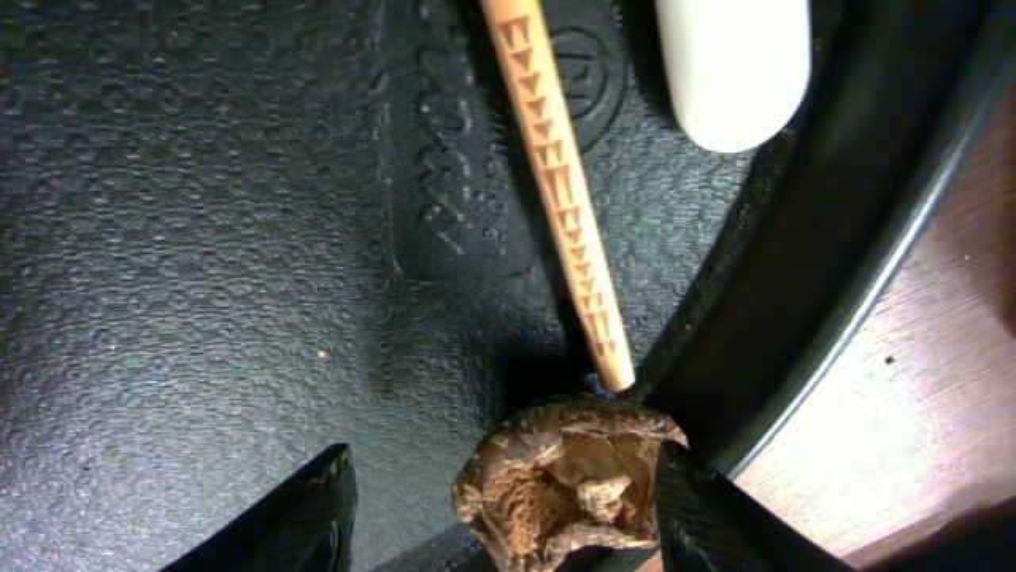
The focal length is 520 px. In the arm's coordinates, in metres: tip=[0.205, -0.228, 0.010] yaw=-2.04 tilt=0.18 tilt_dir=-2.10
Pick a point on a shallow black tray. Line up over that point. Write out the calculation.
Shallow black tray: pixel (283, 286)
Going straight down, the gripper lands at: (501, 457)
Error right in the picture ≈ -0.037 m
Error up in the picture ≈ 0.032 m
Picture right, in the arm's axes = (cos(yaw), sin(yaw)) = (cos(-2.04), sin(-2.04)) = (-0.452, -0.892)
Picture up, in the arm's axes = (-sin(yaw), cos(yaw)) = (0.892, -0.452)
Move = error right * picture right + error up * picture up = -0.037 * (-0.452, -0.892) + 0.032 * (0.892, -0.452) = (0.045, 0.019) m
Target = tip + move = (0.205, -0.228) + (0.045, 0.019) = (0.250, -0.209) m
Distance to move = sqrt(0.045^2 + 0.019^2) = 0.049 m
Lined up before moving (within 0.02 m)? 0.049 >= 0.02, so no
